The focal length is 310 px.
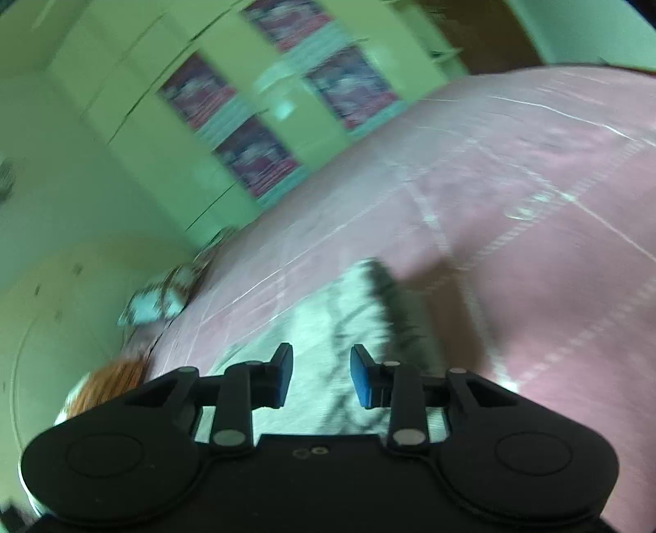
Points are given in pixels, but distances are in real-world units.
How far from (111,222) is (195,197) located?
2.192 ft

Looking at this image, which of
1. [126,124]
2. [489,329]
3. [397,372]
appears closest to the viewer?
[397,372]

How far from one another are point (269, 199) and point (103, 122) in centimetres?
151.0

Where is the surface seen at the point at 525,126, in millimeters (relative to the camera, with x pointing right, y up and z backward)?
(329, 248, -364)

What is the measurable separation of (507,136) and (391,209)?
9.45 inches

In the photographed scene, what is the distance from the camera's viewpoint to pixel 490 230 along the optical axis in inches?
11.07

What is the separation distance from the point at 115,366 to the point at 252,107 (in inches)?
66.20

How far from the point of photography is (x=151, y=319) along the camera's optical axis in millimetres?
1103

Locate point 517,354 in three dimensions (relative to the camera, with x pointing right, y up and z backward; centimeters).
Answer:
(13.2, -4.9, -17.1)

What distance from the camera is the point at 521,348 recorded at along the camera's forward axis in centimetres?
17.2

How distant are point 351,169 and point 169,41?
176.4cm

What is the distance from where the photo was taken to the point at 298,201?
3.510 feet

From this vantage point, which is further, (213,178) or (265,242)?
(213,178)

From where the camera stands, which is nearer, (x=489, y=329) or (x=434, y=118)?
(x=489, y=329)

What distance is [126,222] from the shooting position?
165.3cm

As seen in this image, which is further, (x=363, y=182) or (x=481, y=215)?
(x=363, y=182)

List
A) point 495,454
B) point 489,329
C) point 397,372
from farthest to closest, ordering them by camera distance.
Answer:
point 489,329 → point 397,372 → point 495,454

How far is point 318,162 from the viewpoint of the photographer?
6.254ft

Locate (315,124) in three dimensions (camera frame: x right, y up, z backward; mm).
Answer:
(-38, 997, -1772)

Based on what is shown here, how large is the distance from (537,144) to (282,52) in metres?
1.803

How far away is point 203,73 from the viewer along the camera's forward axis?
1.551 metres

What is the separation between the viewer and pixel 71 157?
1409 millimetres

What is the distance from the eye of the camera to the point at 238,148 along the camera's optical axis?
1.850m
